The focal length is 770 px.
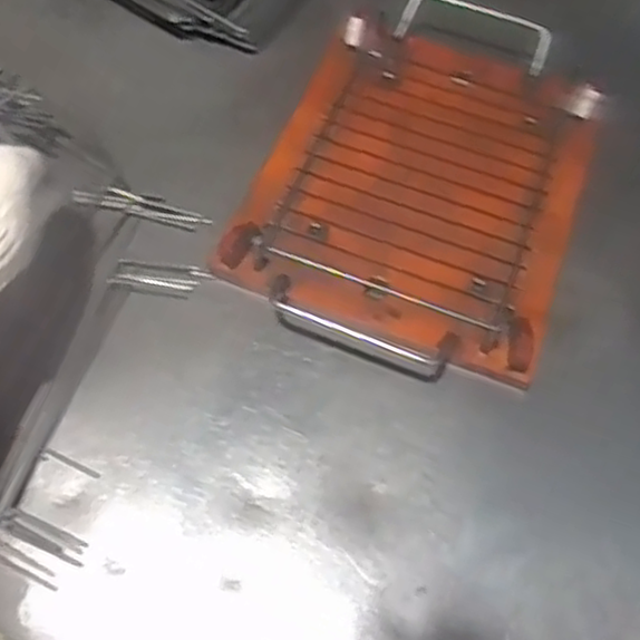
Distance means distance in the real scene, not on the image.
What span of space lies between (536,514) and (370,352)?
155 millimetres

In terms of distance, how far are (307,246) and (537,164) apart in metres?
0.216

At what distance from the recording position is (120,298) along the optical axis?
0.555 metres

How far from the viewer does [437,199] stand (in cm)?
62.0

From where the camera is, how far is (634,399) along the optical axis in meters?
0.553

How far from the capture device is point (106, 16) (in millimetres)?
711

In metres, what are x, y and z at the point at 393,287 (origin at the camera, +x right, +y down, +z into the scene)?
(0.054, -0.024, 0.570)

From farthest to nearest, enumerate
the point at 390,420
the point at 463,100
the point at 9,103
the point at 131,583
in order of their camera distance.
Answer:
the point at 463,100, the point at 9,103, the point at 390,420, the point at 131,583

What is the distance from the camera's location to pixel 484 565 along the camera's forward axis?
49.0 cm

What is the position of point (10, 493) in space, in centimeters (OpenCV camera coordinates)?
(-19.5, 10.9, 49.3)

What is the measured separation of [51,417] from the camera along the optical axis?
0.516m

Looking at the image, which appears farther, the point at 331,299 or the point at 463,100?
the point at 463,100

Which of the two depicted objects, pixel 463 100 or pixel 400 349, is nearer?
pixel 400 349

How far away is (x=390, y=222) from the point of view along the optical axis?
0.605m

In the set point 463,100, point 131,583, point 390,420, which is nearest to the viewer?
point 131,583

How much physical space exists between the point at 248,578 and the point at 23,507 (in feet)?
0.485

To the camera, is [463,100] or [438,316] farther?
[463,100]

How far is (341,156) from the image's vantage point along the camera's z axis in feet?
2.074

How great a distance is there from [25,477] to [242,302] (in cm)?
18.6

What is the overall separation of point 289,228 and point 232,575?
0.254 m

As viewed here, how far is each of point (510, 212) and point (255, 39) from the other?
28.4cm

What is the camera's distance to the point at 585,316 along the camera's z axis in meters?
0.590

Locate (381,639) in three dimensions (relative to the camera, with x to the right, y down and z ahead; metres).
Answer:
(0.037, 0.191, 0.469)
